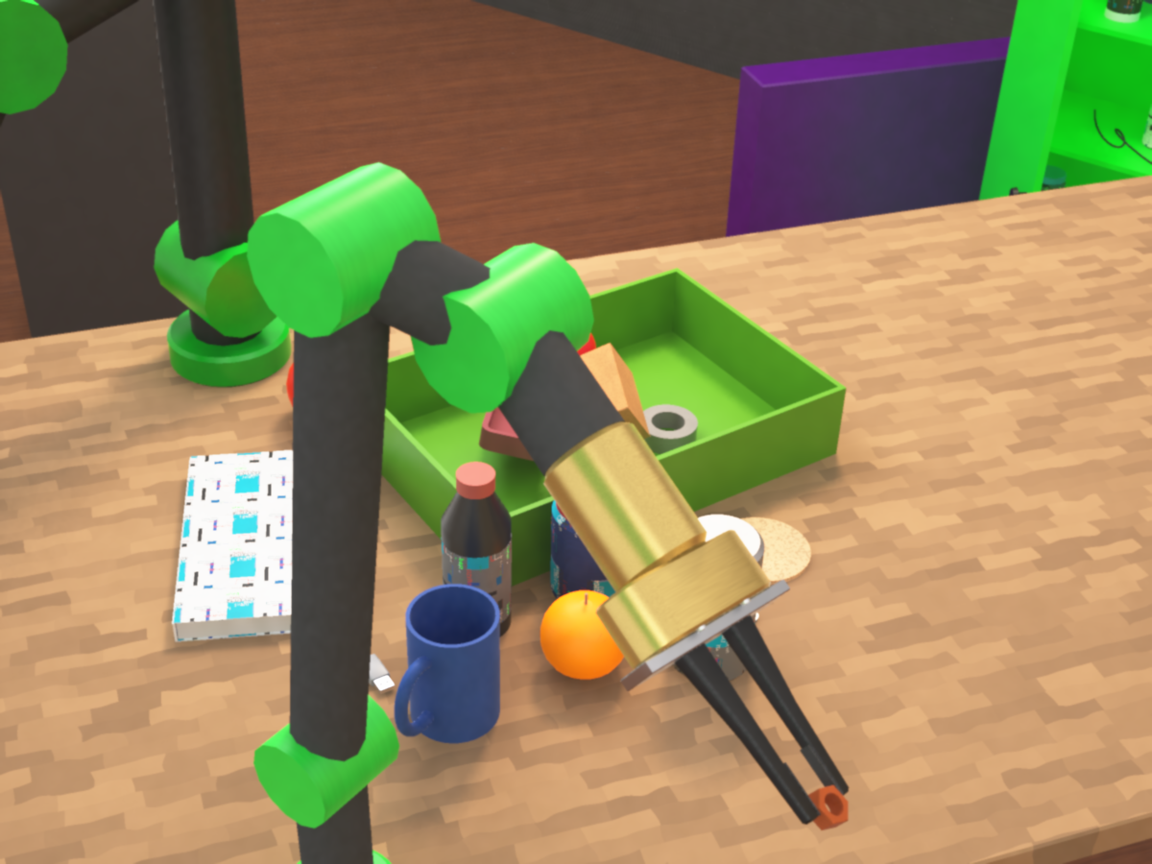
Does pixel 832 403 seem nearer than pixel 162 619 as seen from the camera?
No

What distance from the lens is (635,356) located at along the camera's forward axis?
5.182 feet

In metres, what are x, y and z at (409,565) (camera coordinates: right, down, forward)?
(-0.141, 0.114, 1.307)

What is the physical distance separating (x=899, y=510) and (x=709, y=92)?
3.206 metres

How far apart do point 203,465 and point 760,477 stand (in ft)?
1.655

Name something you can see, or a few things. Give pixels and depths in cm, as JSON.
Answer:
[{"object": "bottle", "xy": [478, 538], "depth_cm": 117.1}, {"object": "nut", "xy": [834, 804], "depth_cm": 67.0}]

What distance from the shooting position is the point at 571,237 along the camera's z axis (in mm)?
3684

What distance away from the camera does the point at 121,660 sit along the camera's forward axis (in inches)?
47.49

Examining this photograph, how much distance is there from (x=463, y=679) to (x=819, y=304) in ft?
2.431

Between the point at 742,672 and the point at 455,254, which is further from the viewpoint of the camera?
the point at 742,672

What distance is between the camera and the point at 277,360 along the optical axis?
1534 mm

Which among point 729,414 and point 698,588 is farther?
point 729,414

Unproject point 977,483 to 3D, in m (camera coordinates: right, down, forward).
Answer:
(0.371, 0.047, 1.423)

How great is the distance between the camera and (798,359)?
1.452 meters

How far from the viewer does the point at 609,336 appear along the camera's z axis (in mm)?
1573

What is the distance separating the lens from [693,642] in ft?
2.171

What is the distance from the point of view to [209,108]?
4.519 feet

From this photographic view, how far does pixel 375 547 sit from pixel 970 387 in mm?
908
